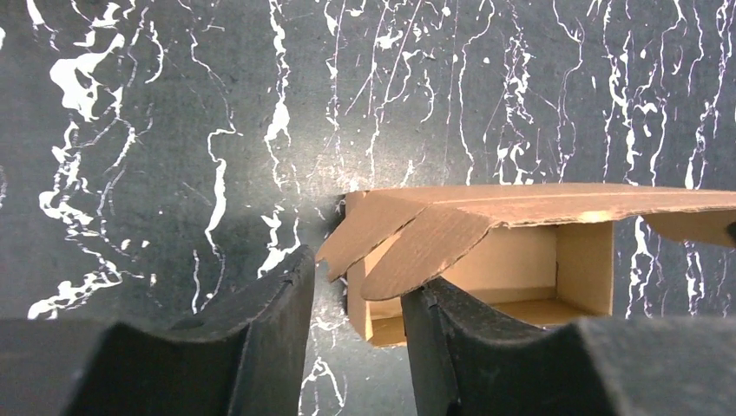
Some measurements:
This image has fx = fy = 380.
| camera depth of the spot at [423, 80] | 28 centimetres |
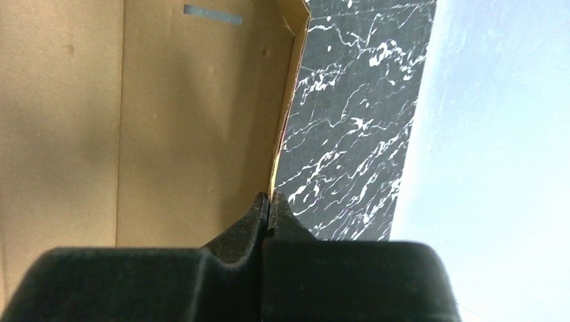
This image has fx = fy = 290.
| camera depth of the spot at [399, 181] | 61 centimetres |
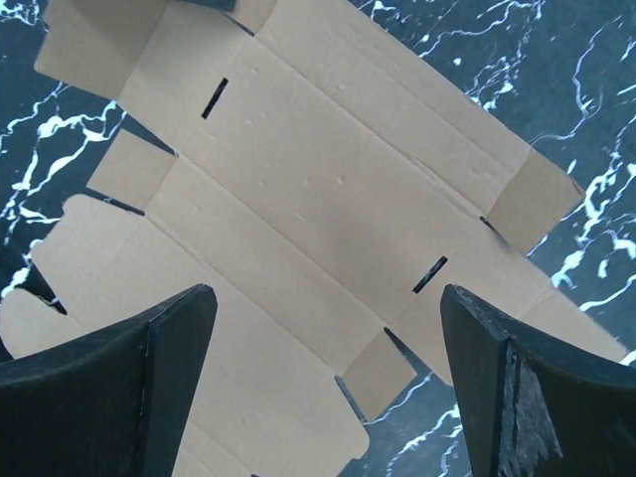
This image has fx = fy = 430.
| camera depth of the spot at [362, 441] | 29 centimetres |
